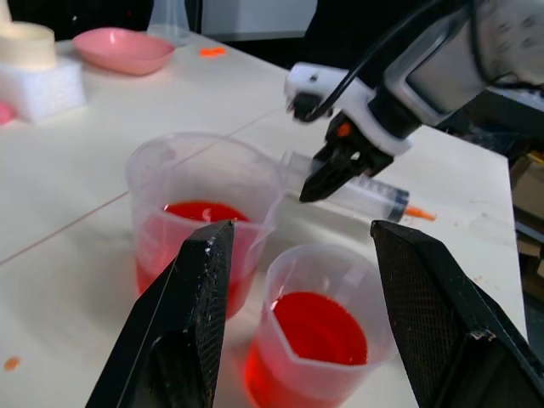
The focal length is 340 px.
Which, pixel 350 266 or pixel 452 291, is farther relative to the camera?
pixel 350 266

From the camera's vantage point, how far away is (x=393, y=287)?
8.6 centimetres

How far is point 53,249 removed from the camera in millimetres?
266

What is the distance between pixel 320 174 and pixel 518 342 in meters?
0.237

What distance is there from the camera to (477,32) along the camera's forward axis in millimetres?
208

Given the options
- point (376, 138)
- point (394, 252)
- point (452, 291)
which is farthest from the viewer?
point (376, 138)

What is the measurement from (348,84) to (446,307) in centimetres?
21.8

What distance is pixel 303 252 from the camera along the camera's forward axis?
0.669ft

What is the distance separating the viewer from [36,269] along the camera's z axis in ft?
0.815

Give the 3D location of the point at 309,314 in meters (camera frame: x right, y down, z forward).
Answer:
(0.025, 0.071, 0.219)

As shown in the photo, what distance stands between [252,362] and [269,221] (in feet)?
0.290

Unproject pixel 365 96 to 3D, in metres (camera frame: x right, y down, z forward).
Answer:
(0.072, -0.086, 0.260)

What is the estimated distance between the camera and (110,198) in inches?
12.61

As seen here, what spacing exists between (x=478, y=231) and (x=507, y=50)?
275 millimetres

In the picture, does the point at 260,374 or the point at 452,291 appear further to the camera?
the point at 260,374

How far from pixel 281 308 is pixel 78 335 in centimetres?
13.4

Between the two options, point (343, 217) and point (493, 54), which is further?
point (343, 217)

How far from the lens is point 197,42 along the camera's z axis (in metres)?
0.751

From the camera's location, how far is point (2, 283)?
23.4 centimetres

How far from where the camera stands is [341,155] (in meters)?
0.274

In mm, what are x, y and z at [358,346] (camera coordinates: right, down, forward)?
(53, 86, 206)

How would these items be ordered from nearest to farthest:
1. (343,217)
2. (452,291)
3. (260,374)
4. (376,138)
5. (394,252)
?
(452,291)
(394,252)
(260,374)
(376,138)
(343,217)

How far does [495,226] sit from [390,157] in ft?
0.851
